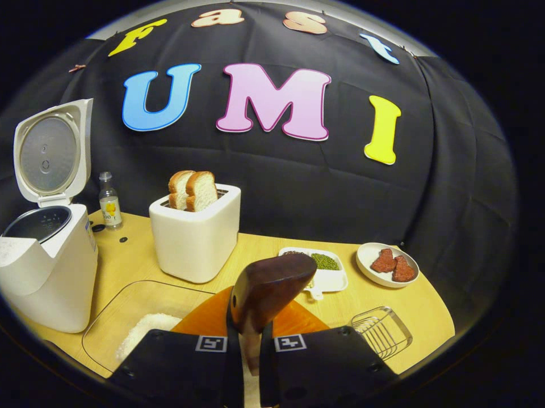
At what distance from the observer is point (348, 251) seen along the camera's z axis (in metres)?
0.495

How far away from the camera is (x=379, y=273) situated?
1.247 ft

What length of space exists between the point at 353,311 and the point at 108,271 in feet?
1.692

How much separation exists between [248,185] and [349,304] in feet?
1.583

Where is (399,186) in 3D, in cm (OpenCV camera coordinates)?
(55.2, -8.7, 64.0)

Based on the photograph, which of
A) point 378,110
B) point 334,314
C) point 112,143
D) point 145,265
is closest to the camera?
point 334,314

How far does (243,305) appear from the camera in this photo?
0.236ft

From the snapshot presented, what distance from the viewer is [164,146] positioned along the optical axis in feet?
1.658

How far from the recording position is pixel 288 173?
23.16 inches

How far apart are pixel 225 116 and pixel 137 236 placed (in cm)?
49.1

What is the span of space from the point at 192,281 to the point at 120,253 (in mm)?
219

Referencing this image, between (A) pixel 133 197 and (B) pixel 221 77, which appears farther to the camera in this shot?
(A) pixel 133 197

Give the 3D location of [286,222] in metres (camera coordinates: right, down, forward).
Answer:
(0.050, 0.074, 0.644)

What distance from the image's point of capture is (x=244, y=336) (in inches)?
3.00

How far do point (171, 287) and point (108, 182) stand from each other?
38.2 centimetres

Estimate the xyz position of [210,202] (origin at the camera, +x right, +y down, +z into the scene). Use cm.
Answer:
(-11.7, -0.3, 33.1)

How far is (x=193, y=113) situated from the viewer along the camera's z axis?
0.485 m

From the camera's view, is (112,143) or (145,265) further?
(112,143)

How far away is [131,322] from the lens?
0.159 meters

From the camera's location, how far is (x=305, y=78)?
0.479m

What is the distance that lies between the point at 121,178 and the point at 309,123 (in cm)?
69.3

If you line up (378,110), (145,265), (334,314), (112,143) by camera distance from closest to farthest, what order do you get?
(334,314) → (145,265) → (112,143) → (378,110)
